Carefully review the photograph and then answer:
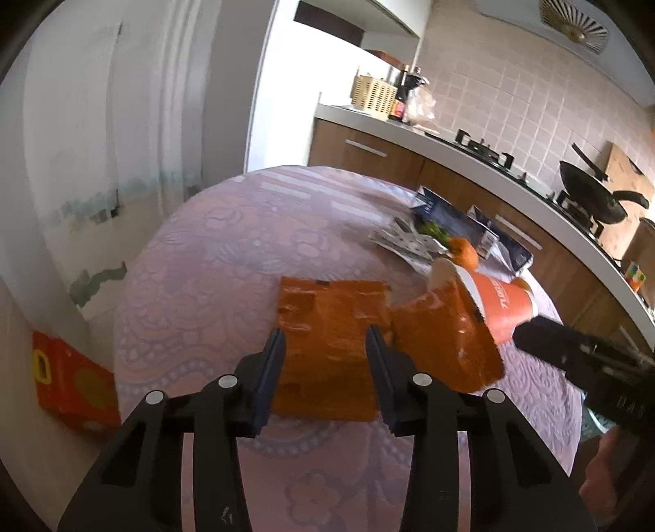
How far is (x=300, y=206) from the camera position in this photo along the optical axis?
0.302 metres

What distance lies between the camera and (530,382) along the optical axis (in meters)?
0.179

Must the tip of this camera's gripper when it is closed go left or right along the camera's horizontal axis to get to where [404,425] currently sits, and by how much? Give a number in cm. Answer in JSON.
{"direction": "right", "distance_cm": 2.4}

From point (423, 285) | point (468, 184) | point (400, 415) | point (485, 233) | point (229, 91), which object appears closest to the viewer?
point (400, 415)

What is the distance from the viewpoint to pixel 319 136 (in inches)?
29.68

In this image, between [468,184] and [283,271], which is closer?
[283,271]

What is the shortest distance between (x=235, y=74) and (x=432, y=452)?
33.30 inches

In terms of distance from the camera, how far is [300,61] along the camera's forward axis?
0.530m

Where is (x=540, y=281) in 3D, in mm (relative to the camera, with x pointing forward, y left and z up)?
(466, -535, -25)

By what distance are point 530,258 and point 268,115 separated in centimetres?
69.6

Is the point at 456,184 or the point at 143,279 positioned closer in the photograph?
the point at 143,279

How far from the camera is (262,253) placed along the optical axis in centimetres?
22.4

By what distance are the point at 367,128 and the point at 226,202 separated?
538 millimetres

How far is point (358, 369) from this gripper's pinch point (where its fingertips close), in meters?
0.028

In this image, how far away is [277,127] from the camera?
0.643 m

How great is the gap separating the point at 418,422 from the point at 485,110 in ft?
4.056

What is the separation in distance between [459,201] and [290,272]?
1.729 feet

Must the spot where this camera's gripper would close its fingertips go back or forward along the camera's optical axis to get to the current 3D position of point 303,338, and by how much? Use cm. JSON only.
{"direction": "forward", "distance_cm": 2.0}

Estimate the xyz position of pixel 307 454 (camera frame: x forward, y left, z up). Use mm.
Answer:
(112, 11, -101)

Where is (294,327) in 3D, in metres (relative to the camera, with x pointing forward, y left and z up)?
(0.159, 0.022, -0.037)

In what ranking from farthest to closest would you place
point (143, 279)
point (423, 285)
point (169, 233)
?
point (423, 285) > point (169, 233) > point (143, 279)

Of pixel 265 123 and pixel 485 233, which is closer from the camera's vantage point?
pixel 485 233

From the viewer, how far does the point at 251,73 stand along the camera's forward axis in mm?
494

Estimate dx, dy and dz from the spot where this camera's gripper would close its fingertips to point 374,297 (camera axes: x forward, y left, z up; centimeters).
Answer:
(5.1, -3.4, 1.6)

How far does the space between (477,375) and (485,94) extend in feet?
3.946

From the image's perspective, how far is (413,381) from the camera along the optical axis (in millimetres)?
76

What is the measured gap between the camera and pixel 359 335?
0.154m
